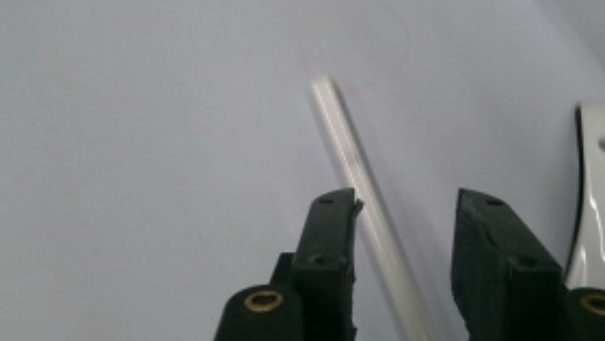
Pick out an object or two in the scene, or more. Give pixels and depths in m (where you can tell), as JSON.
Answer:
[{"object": "clear straw", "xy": [377, 225]}, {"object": "polished metal handle", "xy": [599, 201], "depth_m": 0.133}]

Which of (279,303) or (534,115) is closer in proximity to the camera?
(279,303)

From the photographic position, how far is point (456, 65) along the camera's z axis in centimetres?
15.9

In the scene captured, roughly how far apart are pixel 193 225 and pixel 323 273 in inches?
3.63

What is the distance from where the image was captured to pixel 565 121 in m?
0.146

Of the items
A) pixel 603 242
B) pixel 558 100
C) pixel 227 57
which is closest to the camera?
pixel 603 242

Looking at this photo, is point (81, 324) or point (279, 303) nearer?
point (279, 303)

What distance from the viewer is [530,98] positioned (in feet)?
0.495

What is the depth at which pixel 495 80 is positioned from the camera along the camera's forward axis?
0.508ft

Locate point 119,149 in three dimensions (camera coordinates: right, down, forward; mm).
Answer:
(-62, -7, 170)

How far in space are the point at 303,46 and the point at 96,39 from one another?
79 mm

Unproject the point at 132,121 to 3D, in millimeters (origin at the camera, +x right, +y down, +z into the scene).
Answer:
(-58, -17, 173)

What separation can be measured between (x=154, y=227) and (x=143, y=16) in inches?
3.28

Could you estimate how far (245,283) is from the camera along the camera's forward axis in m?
0.146

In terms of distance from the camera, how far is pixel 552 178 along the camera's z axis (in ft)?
0.461

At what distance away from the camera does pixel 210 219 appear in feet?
0.510

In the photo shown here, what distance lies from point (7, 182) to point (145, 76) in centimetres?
5.9

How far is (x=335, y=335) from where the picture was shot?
72 mm
